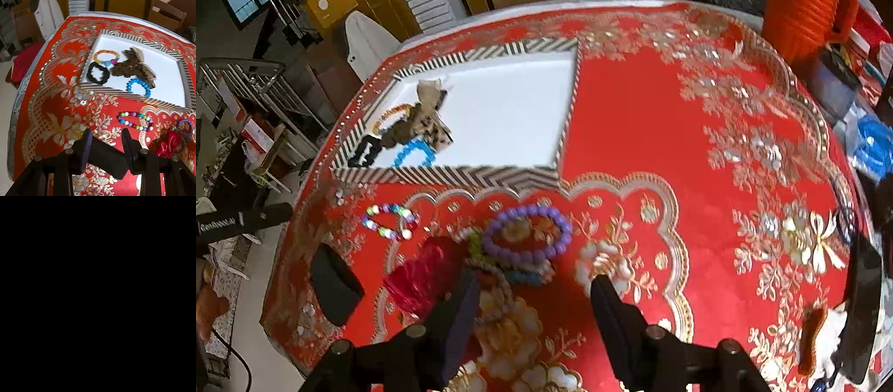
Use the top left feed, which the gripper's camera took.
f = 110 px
Q: Checking: how far is the brown scrunchie at (134, 68) from the tray at (182, 78)? Round it. Tell me briefly.
A: My estimate is 8 inches.
Q: Could you estimate how far the black scrunchie at (97, 73) is from the camera? Round it. Tell me briefly.
A: Roughly 11 inches.
Q: How far do you reckon the black block at (107, 159) is from the red worktop at (52, 95)? Round it. Tell me briefly.
A: That's roughly 7 inches.
Q: The tray at (182, 78) and the red worktop at (52, 95): which one is nearer to the camera? Tell me briefly.
A: It's the red worktop.
